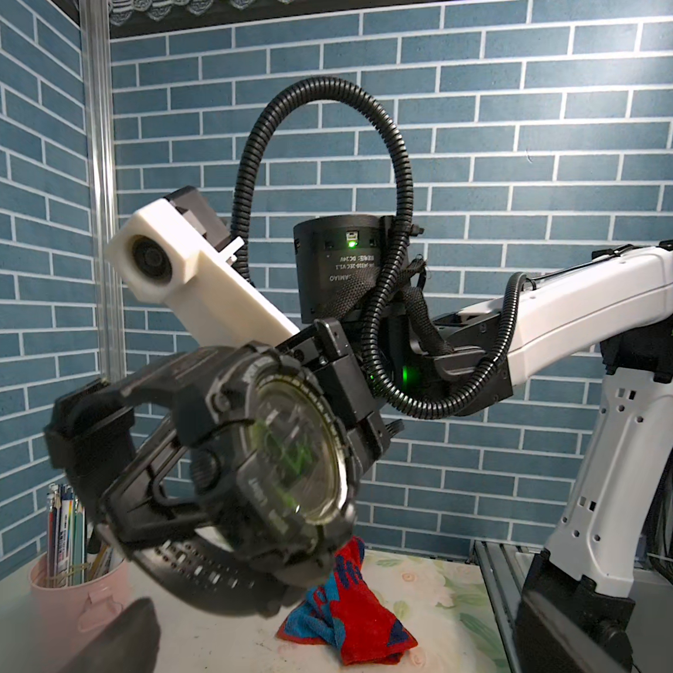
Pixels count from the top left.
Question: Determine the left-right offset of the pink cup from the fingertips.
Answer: Left 25.5 centimeters

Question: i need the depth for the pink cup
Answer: 38.7 centimeters

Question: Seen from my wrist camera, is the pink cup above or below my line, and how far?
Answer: Down 27.7 centimeters

